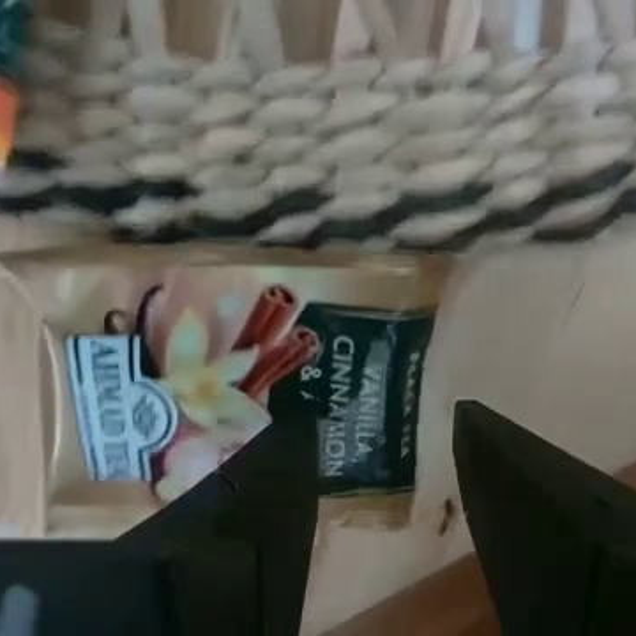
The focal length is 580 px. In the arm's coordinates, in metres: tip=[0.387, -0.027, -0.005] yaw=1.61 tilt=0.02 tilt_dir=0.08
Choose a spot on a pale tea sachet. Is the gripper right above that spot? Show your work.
Pale tea sachet: pixel (207, 398)
Spot straight below the gripper: (387, 414)
Error right in the image ≈ -0.034 m
Error up in the image ≈ 0.006 m
Image right, in the arm's axes = (cos(yaw), sin(yaw)) = (cos(1.61), sin(1.61)) = (-0.039, 0.999)
Image up, in the arm's axes = (-sin(yaw), cos(yaw)) = (-0.999, -0.039)
Move = error right × image right + error up × image up = -0.034 × (-0.039, 0.999) + 0.006 × (-0.999, -0.039) = (-0.005, -0.034) m
Goal = tip + move = (0.387, -0.027) + (-0.005, -0.034) = (0.382, -0.061) m
Length of the move = √((-0.005)² + (-0.034)²) = 0.034 m
Lined up (within 0.02 m)? 0.034 ≥ 0.02, so no
